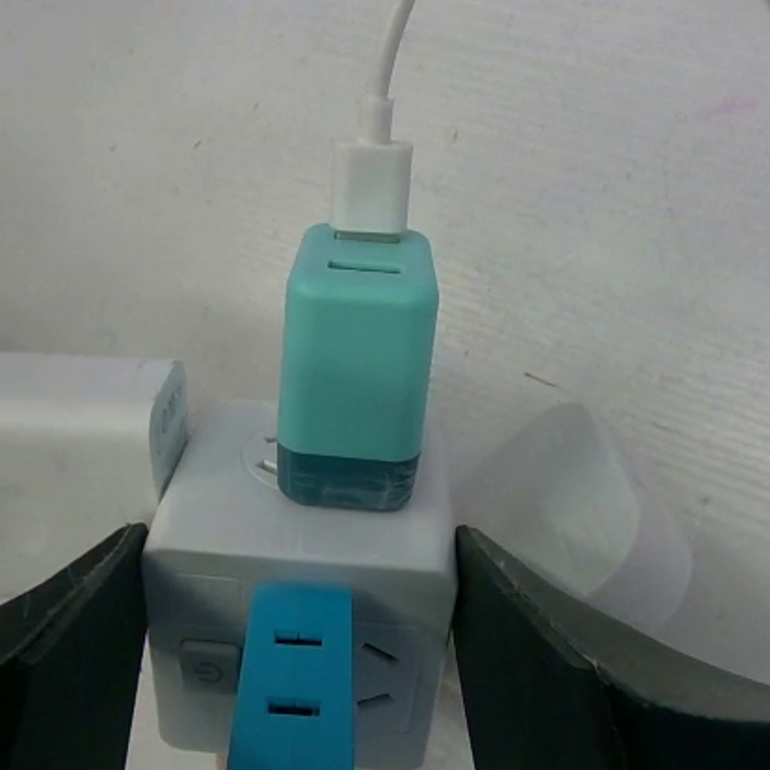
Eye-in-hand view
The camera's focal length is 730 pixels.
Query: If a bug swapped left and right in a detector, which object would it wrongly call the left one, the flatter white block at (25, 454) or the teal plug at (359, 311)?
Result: the teal plug
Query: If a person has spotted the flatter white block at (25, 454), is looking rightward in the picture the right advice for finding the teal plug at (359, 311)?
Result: yes
